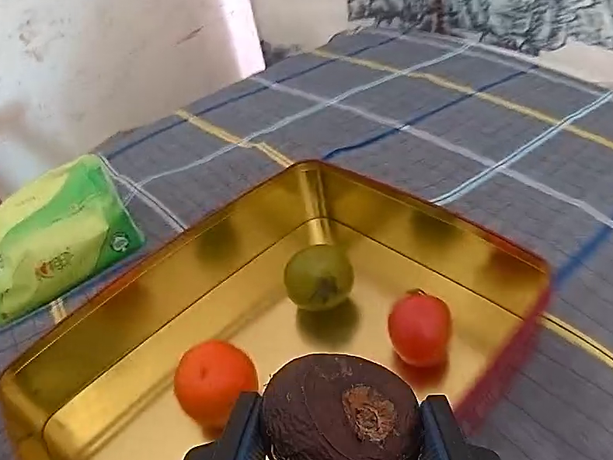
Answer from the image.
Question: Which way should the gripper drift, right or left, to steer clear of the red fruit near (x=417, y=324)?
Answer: left

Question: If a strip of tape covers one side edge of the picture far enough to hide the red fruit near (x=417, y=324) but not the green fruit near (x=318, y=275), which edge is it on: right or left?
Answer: right

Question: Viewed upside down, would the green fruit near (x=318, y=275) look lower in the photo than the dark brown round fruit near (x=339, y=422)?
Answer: yes

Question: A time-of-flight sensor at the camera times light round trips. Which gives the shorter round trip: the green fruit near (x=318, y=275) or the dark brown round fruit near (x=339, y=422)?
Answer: the dark brown round fruit

